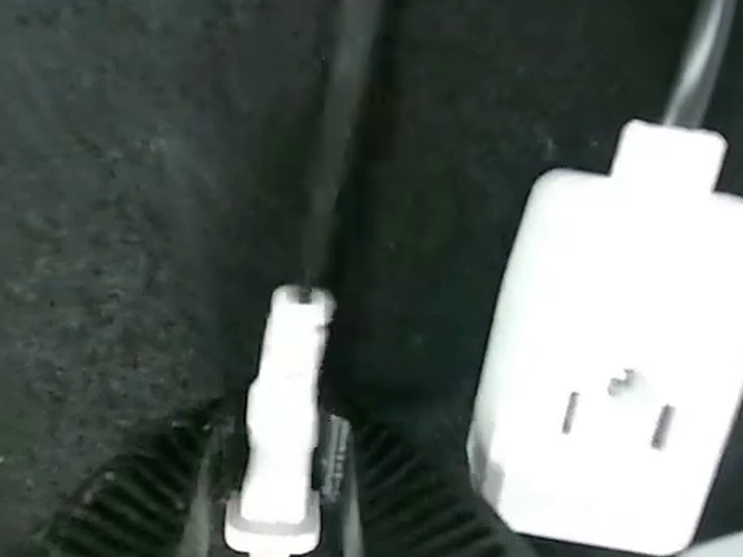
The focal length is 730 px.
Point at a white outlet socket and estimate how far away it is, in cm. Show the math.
Pixel: (622, 367)
Edges: (573, 543), (677, 128)
Span in pixels = sqrt((677 - 573)^2 + (543 - 128)^2) = 428 px
Actual span ≈ 5.7 cm
Depth = focal length * actual span / span in pixels = 730 * 5.7 / 428 = 9.7 cm
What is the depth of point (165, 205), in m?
0.107
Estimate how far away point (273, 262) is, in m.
0.110
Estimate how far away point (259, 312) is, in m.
0.115
